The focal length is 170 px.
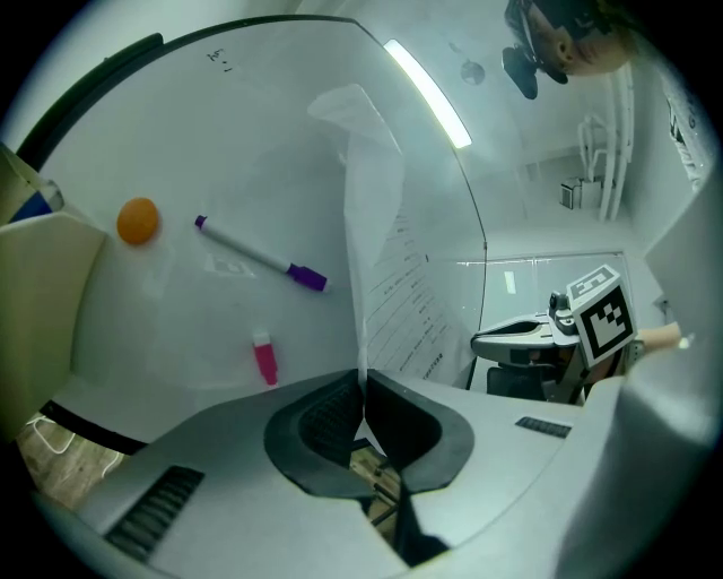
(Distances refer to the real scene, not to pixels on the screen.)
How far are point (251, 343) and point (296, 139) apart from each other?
0.620 feet

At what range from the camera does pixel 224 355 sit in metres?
0.10

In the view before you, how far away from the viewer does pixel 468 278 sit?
57.9 centimetres

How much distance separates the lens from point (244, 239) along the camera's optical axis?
0.11 m

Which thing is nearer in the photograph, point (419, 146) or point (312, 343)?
point (312, 343)

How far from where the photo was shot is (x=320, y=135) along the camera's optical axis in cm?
14.6

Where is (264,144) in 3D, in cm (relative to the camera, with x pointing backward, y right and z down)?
(-11.0, -8.6, -12.7)

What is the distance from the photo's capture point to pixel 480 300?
80.7 centimetres

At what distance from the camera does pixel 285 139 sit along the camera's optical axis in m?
0.12

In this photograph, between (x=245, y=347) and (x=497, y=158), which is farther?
(x=497, y=158)

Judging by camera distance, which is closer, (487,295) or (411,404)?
(411,404)

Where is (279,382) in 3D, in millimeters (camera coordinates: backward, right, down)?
(-124, -70, 79)

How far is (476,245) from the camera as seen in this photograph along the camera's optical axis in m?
0.71

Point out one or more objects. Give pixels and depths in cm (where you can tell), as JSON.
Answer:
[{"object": "paper", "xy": [373, 260]}, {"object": "purple-capped marker", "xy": [261, 256], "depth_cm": 11.6}, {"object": "orange magnet", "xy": [139, 222]}]

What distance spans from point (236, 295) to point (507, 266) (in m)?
2.76

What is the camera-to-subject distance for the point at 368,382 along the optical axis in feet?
0.31

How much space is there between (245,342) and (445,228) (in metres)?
0.46

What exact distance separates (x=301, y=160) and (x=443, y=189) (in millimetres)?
418
